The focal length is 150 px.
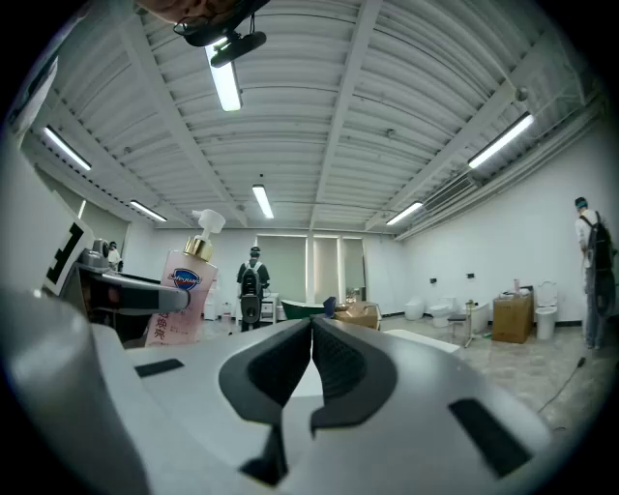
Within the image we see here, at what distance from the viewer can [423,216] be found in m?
3.56

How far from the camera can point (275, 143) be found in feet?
5.93

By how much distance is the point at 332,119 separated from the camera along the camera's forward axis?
143.6cm

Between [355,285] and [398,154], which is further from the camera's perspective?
[355,285]

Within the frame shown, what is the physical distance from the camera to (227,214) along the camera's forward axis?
3893 mm

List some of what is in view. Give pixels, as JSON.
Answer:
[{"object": "bottle", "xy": [197, 275]}]

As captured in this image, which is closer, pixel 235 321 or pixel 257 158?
pixel 257 158

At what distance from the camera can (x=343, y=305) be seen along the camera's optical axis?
3.69 meters

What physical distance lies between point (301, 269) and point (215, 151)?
12.103 feet

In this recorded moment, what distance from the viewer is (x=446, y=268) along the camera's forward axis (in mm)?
3044

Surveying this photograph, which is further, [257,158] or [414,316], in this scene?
[414,316]

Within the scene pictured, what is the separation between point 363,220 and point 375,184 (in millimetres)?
1840

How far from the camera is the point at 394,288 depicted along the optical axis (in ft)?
14.74

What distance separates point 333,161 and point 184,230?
5261 mm

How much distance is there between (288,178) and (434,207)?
3.29 m

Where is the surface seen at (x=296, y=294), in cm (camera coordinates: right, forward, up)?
(-47.6, 432.7, -145.4)

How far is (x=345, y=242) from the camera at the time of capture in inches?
192.43

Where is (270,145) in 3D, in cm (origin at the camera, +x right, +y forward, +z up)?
(-60.5, 183.6, 147.2)
